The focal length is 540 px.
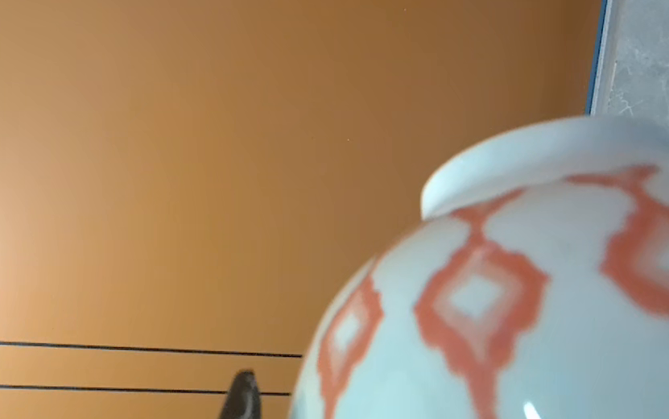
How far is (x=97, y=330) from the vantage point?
1.614 feet

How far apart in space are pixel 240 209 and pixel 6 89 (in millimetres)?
222

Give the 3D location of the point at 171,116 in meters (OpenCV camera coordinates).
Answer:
(-0.146, -0.079, 0.467)

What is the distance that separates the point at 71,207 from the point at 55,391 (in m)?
0.15

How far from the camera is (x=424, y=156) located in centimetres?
55.3

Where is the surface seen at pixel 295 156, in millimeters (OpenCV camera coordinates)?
(-38, -50, 512)

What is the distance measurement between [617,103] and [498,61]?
0.11 metres

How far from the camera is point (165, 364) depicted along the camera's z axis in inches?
20.45

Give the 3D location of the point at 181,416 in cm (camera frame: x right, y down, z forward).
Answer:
(-14.4, 17.1, 53.6)

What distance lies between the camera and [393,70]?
52.2 centimetres

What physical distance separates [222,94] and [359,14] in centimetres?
14.9

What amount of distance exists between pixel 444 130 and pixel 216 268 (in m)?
0.26

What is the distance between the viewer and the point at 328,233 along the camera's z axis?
53.9 centimetres

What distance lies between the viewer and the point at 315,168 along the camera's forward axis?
20.50 inches

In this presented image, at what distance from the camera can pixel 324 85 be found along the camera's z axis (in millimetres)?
504

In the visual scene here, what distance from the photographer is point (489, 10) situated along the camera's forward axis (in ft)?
1.77

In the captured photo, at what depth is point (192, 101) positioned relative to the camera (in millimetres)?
469
